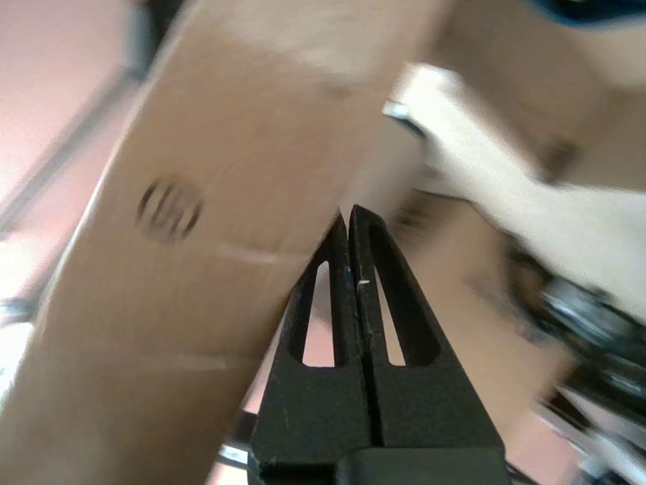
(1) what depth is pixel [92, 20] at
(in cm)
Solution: Approximately 97.2 centimetres
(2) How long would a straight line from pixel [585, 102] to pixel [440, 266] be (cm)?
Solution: Approximately 59.0 centimetres
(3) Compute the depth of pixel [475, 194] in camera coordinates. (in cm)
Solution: Approximately 77.9 centimetres
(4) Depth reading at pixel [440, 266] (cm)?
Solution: Approximately 101.8 centimetres
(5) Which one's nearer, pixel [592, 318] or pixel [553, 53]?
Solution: Pixel [553, 53]
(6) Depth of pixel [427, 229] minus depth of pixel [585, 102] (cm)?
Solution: Approximately 55.2 centimetres
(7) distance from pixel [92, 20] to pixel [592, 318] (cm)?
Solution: Approximately 118.4 centimetres
